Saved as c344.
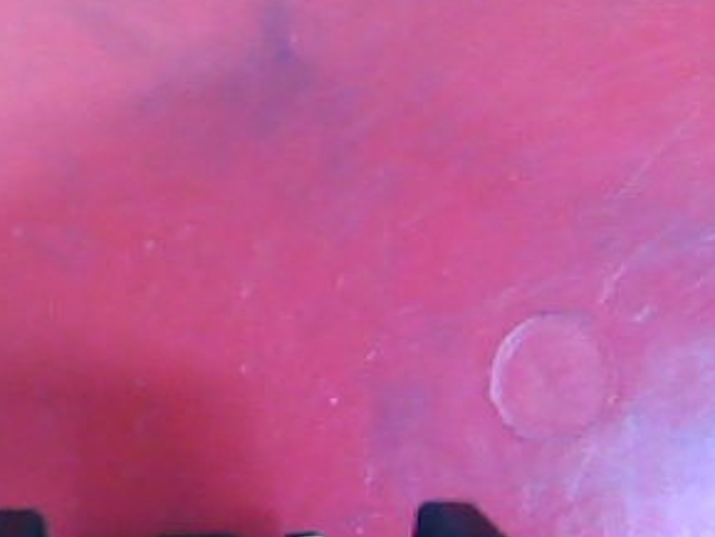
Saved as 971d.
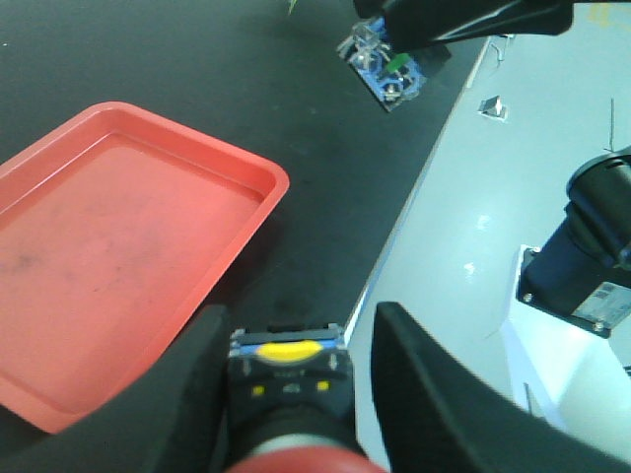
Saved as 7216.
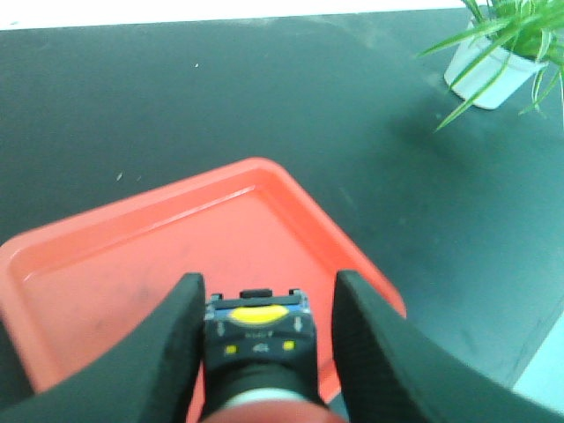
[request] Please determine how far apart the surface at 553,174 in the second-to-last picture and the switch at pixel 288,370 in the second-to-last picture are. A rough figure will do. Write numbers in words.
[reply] Two hundred five centimetres.
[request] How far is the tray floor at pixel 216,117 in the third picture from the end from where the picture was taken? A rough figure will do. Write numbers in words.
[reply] Sixteen centimetres.
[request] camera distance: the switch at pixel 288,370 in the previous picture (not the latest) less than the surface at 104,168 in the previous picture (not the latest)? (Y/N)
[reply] Y.
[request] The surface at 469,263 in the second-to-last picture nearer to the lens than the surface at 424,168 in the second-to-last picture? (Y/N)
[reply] N.
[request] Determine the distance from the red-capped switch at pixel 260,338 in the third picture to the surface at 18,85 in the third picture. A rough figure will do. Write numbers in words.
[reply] Fifty-six centimetres.
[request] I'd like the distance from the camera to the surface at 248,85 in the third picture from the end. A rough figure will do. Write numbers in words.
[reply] Sixteen centimetres.
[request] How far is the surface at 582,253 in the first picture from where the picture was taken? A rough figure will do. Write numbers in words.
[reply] Seventeen centimetres.
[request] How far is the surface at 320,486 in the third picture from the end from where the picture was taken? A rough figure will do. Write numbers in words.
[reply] Sixteen centimetres.
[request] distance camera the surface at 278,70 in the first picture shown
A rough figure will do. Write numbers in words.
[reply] Sixteen centimetres.
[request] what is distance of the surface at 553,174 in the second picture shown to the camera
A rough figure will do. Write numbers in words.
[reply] One hundred ninety centimetres.
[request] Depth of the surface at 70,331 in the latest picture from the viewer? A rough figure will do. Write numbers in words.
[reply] Thirty-six centimetres.
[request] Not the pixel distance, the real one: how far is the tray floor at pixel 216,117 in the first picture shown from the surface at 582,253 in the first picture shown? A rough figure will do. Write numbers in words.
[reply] Five centimetres.
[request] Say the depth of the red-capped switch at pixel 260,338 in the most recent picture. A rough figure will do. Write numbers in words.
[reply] Eleven centimetres.
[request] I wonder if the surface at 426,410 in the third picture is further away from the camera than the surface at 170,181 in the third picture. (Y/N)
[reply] N.
